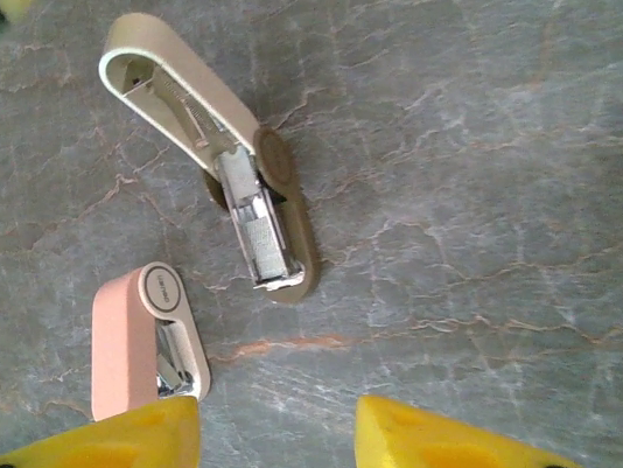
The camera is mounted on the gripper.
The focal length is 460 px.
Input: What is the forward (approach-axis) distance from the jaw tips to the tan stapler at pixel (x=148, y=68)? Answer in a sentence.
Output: Looking down the gripper's axis, the fingertips are behind the tan stapler at pixel (x=148, y=68) by 76 mm.
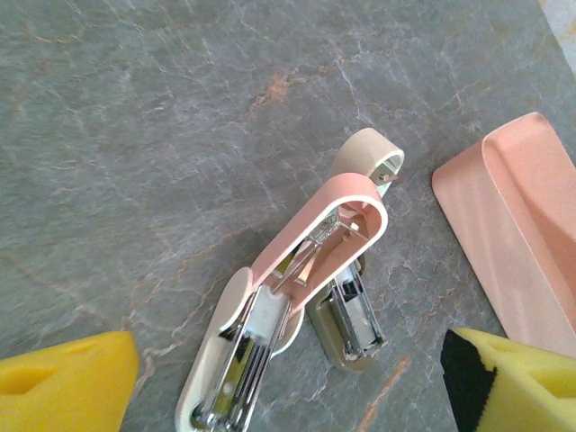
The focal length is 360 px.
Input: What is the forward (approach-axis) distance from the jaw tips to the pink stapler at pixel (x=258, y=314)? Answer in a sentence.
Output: Looking down the gripper's axis, the fingertips are behind the pink stapler at pixel (x=258, y=314) by 35 mm.
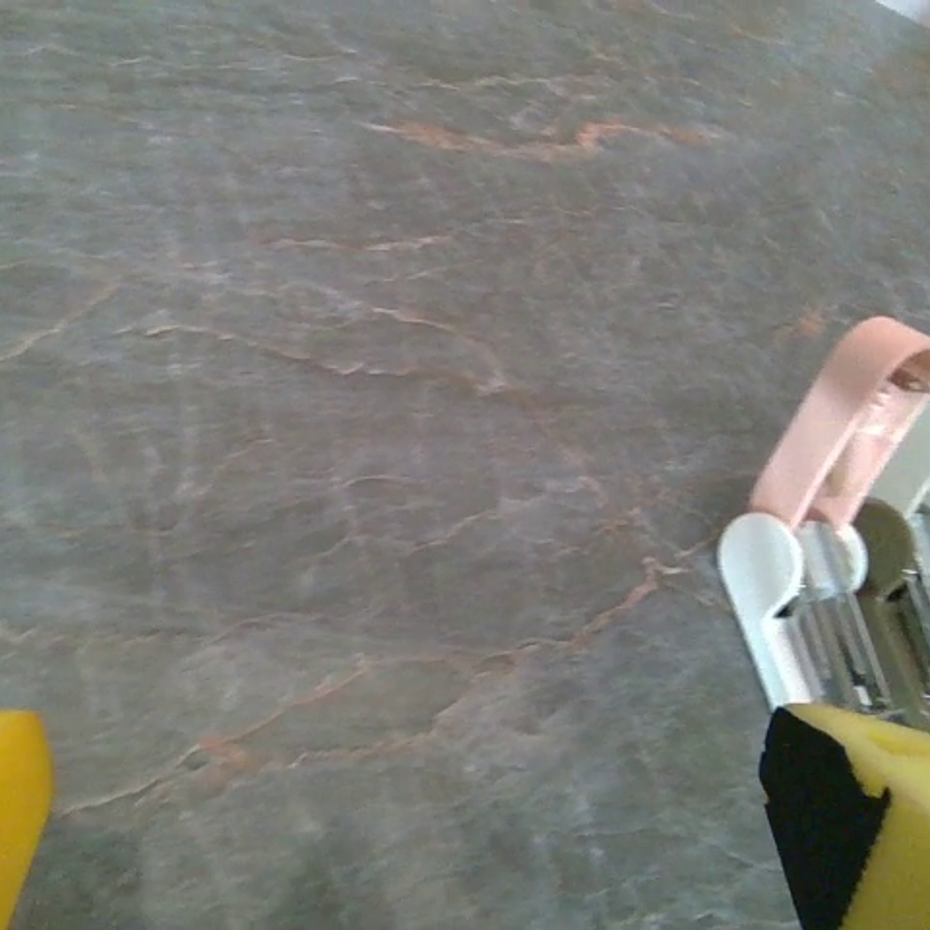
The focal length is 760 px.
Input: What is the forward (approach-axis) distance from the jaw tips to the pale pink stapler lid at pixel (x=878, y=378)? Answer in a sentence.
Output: Looking down the gripper's axis, the fingertips are behind the pale pink stapler lid at pixel (x=878, y=378) by 101 mm.
